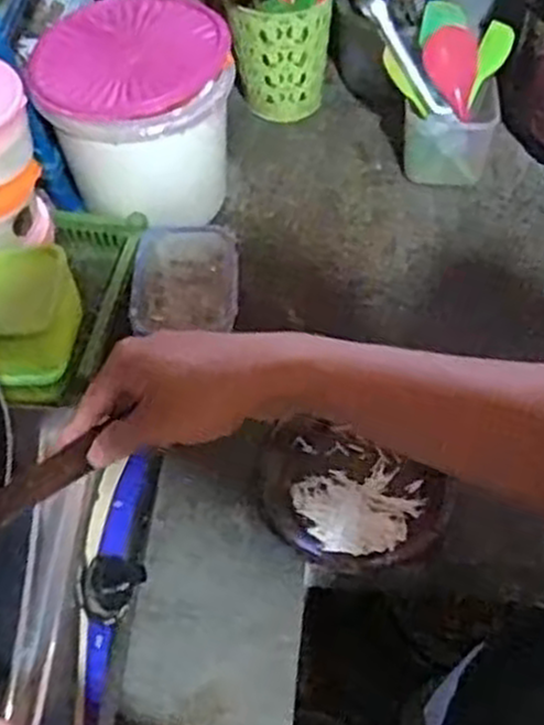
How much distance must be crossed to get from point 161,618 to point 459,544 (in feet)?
0.905

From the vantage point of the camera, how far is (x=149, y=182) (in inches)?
40.50

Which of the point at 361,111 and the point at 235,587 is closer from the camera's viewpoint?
the point at 235,587

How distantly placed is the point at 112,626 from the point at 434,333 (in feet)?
1.585

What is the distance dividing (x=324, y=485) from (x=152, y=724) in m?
0.249

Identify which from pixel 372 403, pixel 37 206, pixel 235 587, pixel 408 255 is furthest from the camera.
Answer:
pixel 408 255

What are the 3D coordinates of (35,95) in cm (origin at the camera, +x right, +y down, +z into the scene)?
(-23.3, -27.0, 87.4)

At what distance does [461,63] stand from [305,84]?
0.207 m

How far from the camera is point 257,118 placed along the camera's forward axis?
113.2 centimetres

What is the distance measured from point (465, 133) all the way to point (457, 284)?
184 mm

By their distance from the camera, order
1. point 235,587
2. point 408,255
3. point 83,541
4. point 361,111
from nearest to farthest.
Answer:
point 83,541 < point 235,587 < point 408,255 < point 361,111

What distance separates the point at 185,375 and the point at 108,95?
1.609 ft

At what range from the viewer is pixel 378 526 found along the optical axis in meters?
0.805

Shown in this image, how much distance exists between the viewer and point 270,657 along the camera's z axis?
2.511 feet

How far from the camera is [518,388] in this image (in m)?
0.434

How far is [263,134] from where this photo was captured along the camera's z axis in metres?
1.130

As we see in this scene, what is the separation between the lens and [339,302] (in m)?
1.004

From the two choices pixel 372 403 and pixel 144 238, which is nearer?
pixel 372 403

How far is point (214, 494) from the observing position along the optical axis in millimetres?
845

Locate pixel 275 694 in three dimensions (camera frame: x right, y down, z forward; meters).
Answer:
(0.007, 0.281, 0.750)

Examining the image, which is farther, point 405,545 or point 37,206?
point 37,206

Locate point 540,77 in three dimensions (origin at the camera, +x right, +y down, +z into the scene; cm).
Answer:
(33.1, -35.3, 100.0)

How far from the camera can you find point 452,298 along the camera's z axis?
3.204ft
